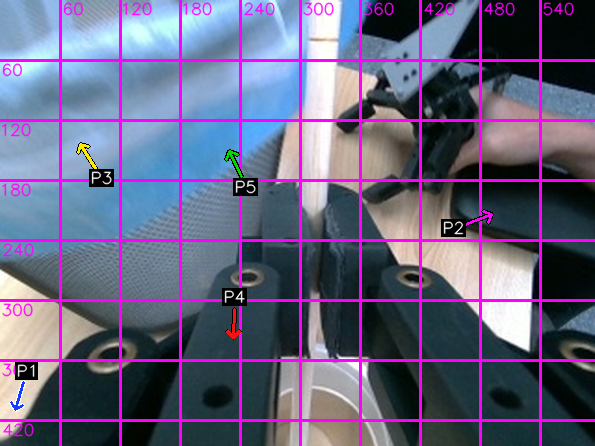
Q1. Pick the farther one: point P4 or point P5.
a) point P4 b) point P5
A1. b)

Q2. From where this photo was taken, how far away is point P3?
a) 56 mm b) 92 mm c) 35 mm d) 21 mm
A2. b)

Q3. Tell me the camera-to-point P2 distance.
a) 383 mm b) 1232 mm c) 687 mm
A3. a)

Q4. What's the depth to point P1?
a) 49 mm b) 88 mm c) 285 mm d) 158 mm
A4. c)

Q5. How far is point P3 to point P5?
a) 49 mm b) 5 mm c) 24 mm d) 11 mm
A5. a)

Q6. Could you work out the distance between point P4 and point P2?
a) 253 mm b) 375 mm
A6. b)

